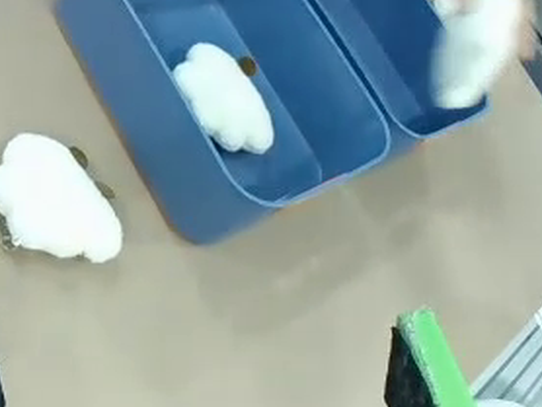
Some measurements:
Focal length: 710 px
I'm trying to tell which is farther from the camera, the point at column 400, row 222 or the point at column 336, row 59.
the point at column 400, row 222

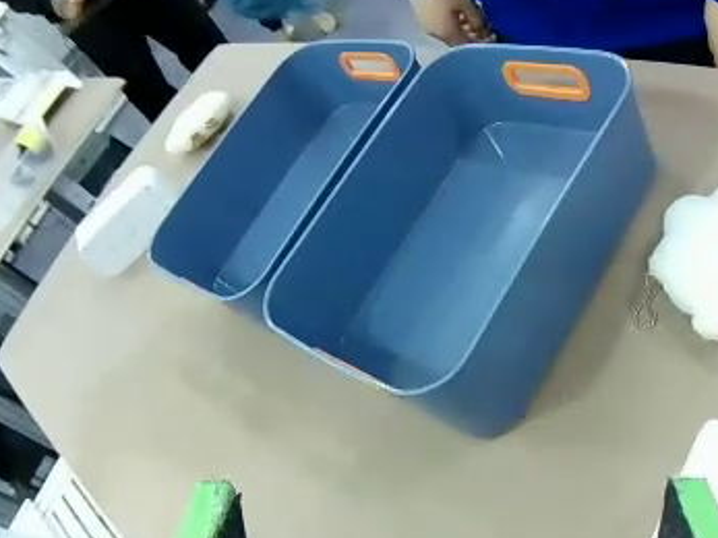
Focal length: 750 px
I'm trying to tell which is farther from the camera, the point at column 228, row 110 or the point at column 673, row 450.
the point at column 228, row 110

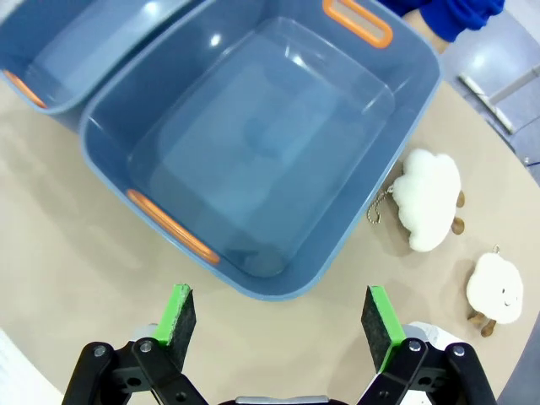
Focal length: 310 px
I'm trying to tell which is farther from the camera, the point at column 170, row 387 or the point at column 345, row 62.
the point at column 345, row 62

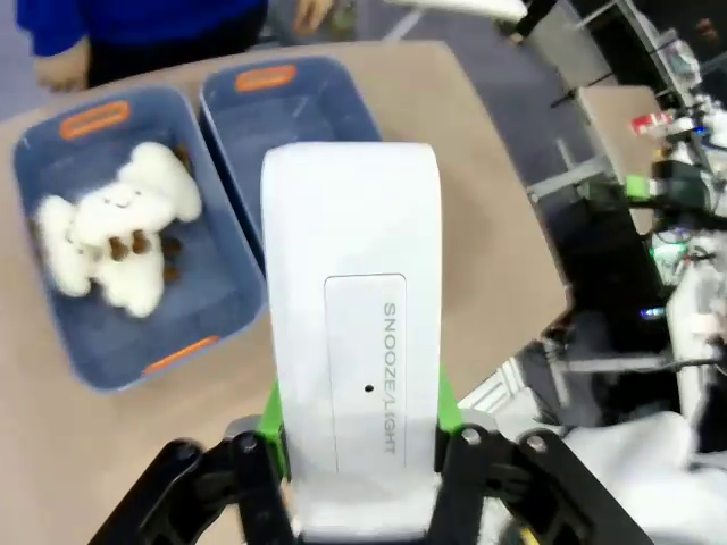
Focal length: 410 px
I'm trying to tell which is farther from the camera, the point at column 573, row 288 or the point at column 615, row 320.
the point at column 615, row 320

